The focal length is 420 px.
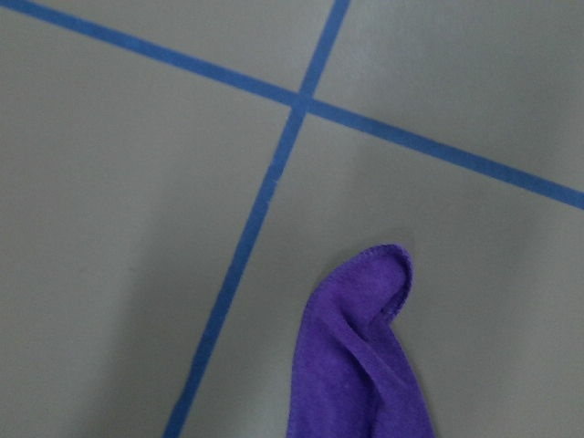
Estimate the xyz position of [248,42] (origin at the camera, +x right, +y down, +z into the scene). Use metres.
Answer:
(-0.029, -0.114, 0.275)

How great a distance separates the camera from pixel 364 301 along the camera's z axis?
0.25m

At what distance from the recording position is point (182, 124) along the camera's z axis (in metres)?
0.27

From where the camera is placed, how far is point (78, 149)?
276 mm

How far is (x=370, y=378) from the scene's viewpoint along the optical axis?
0.24 metres

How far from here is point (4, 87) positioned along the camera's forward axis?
28.1 centimetres

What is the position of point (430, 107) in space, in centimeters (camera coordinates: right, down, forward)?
(8.7, -7.0, 26.8)

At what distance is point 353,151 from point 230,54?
0.337ft

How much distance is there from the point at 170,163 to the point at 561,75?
25.5 centimetres

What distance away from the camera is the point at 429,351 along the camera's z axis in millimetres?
260

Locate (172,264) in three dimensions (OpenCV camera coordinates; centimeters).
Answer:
(-7.7, 3.0, 27.0)

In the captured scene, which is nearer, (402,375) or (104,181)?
(402,375)

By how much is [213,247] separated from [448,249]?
0.485 feet

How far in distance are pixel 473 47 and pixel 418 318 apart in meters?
0.17

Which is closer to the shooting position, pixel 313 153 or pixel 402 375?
pixel 402 375

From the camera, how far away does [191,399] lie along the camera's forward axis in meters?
0.27

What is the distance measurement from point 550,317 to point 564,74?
152 millimetres

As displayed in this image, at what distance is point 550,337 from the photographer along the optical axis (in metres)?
0.26

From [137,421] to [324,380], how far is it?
12.2cm

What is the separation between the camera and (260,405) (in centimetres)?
26.3
